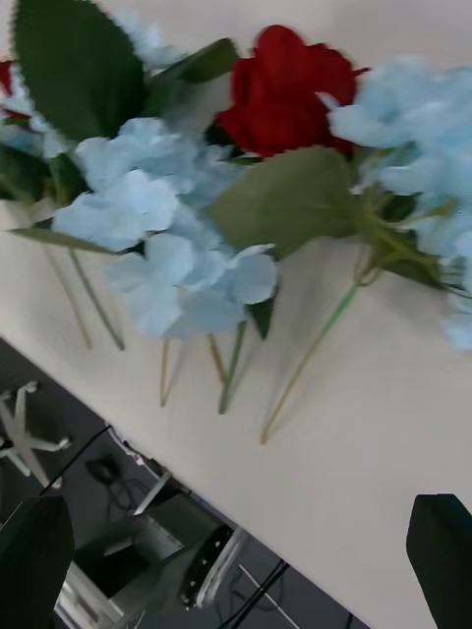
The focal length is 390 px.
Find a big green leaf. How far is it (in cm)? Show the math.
Position in the image: (78, 69)
Edges: (22, 70), (143, 70)
Size in the image = 143 - 22 = 121 px
True size ~ 8.3 cm
Depth = focal length * true size / size in the image = 390 * 8.3 / 121 = 26.8 cm
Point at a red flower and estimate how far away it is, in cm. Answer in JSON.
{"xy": [274, 99], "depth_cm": 21.6}
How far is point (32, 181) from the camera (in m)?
0.37
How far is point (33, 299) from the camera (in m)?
0.55
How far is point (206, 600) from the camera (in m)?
0.62
